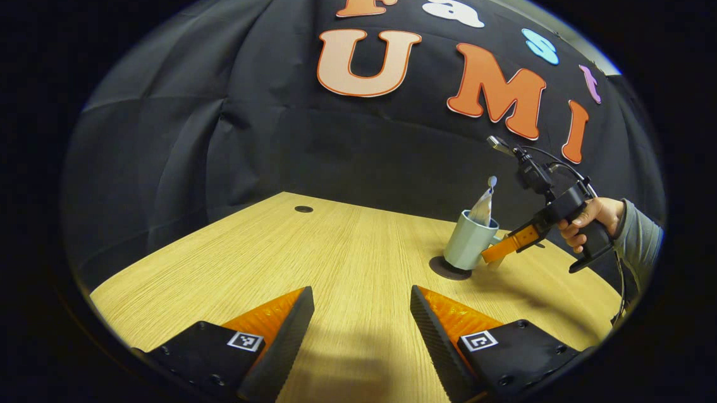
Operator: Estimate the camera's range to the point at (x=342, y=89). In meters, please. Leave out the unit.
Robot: 0.510
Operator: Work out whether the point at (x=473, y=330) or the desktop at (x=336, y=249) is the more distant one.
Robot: desktop at (x=336, y=249)
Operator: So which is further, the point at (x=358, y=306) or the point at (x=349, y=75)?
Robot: point at (x=349, y=75)
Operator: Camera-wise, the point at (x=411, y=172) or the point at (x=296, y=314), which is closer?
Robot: point at (x=296, y=314)
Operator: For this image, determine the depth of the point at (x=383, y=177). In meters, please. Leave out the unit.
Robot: 0.623
